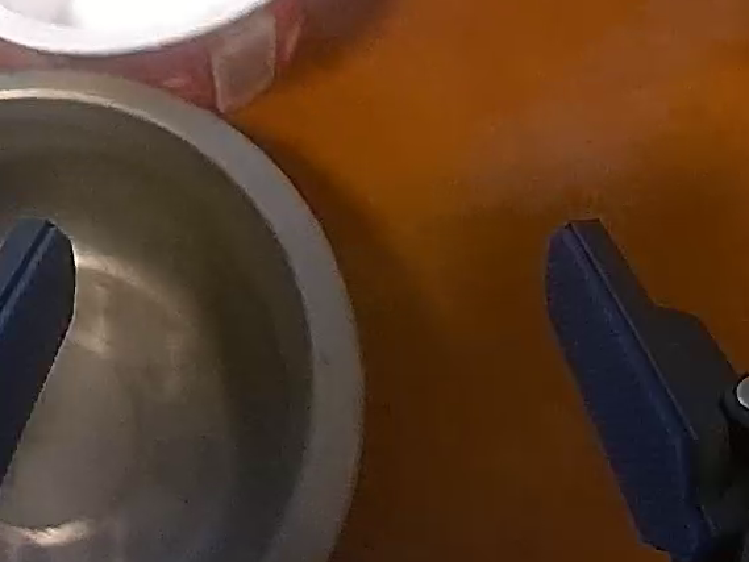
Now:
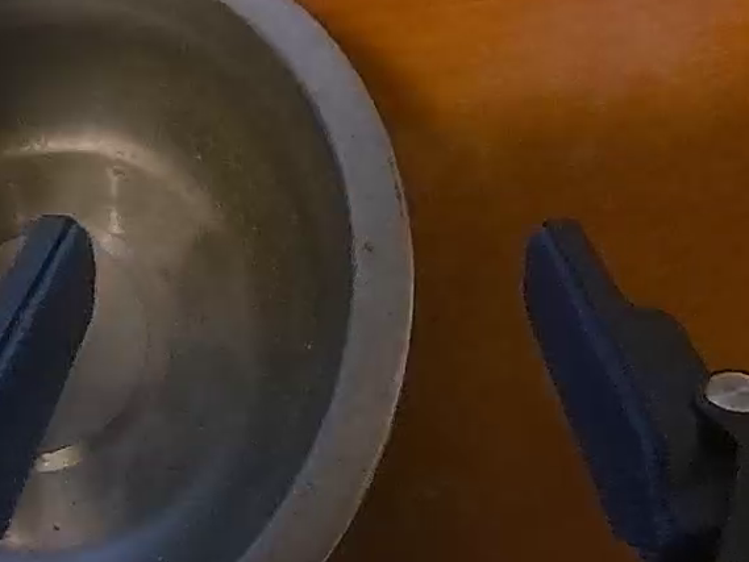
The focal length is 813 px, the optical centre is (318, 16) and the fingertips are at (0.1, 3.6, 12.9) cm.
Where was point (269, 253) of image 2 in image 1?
[238, 355]
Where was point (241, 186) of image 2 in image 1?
[211, 297]
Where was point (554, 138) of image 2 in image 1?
[493, 250]
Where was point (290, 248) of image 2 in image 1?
[256, 351]
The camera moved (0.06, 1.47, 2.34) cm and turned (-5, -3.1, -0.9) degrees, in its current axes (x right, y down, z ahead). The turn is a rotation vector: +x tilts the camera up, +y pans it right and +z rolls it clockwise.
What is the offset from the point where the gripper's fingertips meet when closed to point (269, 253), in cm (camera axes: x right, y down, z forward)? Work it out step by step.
Match in image 1: (238, 355)
Lens distortion: too large to triangulate
Depth by eye ~ 14.1 cm
Right of the camera = (x - centre x) * depth / focal length = (269 - 318) * 14.1 / 813 = -0.8 cm
Down from the camera = (y - centre y) * depth / focal length = (253 - 16) * 14.1 / 813 = 4.1 cm
Offset = (right, down, depth) - fingertips = (-0.8, 4.1, 14.1) - (0.1, 3.6, 12.9) = (-0.9, 0.5, 1.2) cm
If I closed now, would that point be between the fingertips? maybe
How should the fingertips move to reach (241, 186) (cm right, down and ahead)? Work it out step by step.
Match in image 1: (211, 297)
Lens distortion: too large to triangulate
Depth by eye ~ 14.7 cm
Right of the camera = (x - centre x) * depth / focal length = (241 - 318) * 14.7 / 813 = -1.4 cm
Down from the camera = (y - centre y) * depth / focal length = (186 - 16) * 14.7 / 813 = 3.1 cm
Offset = (right, down, depth) - fingertips = (-1.4, 3.1, 14.7) - (0.1, 3.6, 12.9) = (-1.5, -0.5, 1.8) cm
If I closed now, would that point be between the fingertips? no
